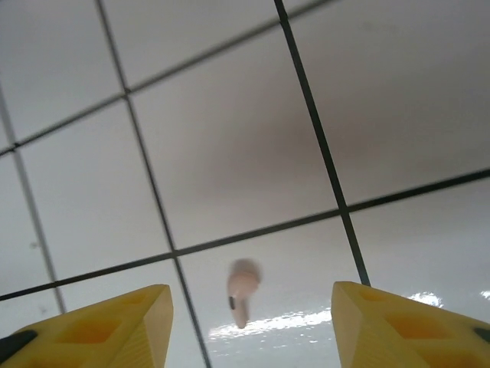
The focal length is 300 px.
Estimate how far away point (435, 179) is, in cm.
13.7
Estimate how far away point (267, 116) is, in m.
0.157
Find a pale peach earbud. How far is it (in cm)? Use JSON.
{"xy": [242, 283], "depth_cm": 16.5}
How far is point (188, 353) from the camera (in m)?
0.182
